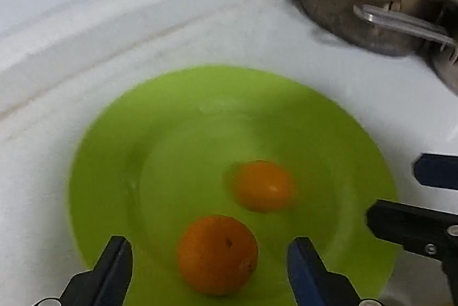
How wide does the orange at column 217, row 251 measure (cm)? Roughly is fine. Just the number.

4

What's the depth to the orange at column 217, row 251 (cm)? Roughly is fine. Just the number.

15

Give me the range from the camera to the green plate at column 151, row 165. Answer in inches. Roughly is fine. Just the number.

9

